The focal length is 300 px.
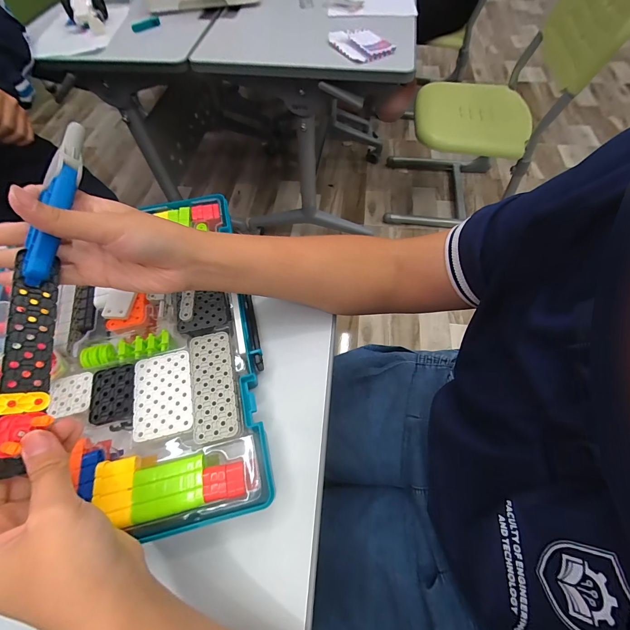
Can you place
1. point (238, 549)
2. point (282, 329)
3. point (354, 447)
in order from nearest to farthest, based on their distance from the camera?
point (238, 549) → point (282, 329) → point (354, 447)

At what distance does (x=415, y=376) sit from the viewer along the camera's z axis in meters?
0.46

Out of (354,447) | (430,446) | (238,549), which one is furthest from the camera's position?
(354,447)

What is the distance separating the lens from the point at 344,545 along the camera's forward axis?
370 millimetres

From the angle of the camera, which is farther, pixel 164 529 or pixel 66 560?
pixel 164 529

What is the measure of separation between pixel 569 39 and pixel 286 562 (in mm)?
1223

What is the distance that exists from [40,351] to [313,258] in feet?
0.75

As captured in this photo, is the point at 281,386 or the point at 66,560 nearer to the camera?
the point at 66,560

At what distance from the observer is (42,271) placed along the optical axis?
214 millimetres

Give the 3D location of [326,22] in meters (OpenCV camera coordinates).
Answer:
(0.027, -0.678, 0.708)

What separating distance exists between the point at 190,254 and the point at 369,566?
1.296 feet

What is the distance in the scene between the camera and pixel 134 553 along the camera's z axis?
196 millimetres

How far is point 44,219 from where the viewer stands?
0.20 m

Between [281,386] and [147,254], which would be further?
[281,386]

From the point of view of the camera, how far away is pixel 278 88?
68.4 cm

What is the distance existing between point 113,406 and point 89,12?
95.3 cm

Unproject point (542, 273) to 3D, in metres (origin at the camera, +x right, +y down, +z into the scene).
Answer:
(0.168, -0.030, 0.224)

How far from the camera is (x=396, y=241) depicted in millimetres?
337

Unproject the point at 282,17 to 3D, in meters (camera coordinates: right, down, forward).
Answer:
(-0.082, -0.744, 0.763)

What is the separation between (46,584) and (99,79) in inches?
38.38

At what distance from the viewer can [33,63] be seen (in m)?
0.67

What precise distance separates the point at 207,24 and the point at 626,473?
1.09 metres

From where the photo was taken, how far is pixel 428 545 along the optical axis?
356 millimetres
